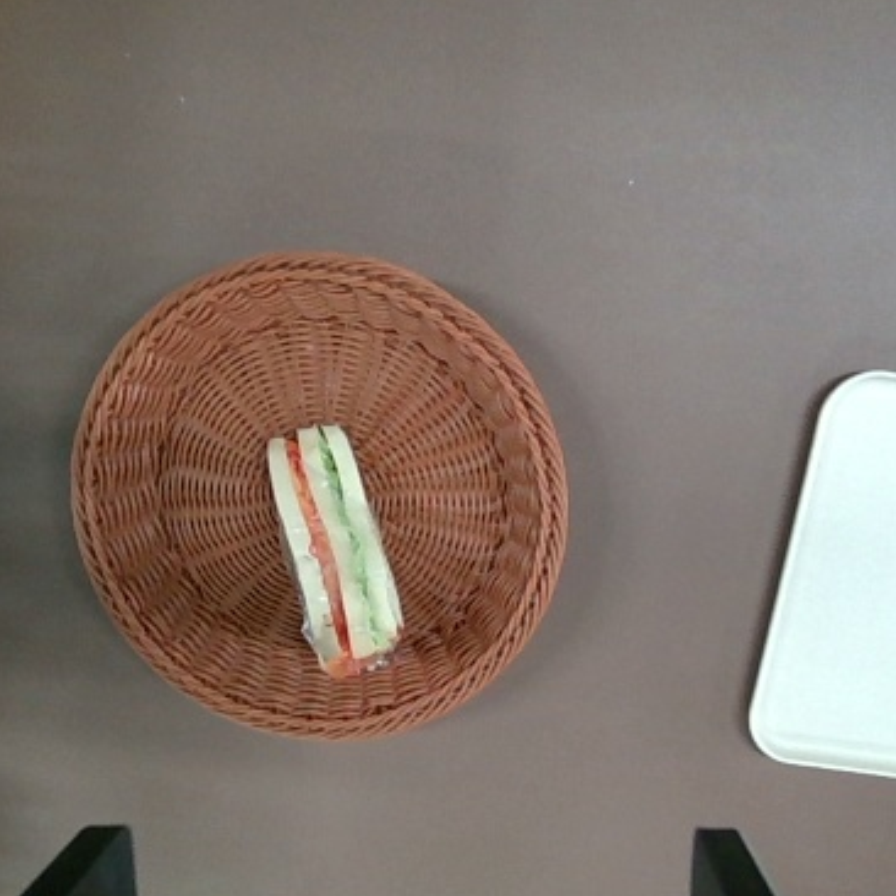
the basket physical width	29.3 centimetres
